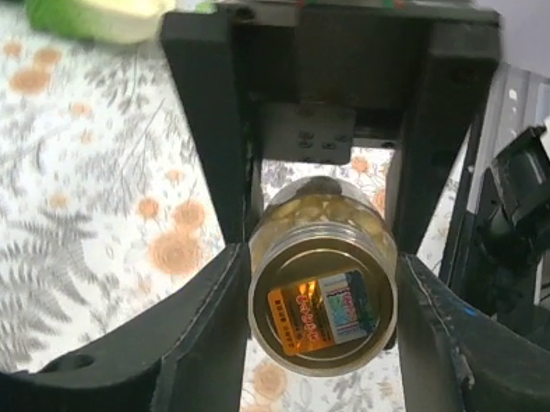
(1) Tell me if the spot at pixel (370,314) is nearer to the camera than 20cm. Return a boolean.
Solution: True
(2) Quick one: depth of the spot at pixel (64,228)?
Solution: About 50.9cm
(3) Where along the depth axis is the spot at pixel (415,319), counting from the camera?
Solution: About 10.4cm
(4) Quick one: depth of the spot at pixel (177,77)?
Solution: About 16.6cm
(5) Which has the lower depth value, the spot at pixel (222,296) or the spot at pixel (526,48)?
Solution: The spot at pixel (222,296)
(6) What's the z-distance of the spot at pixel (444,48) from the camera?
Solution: About 14.9cm
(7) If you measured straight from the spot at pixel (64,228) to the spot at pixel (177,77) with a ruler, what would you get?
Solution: About 38.1cm
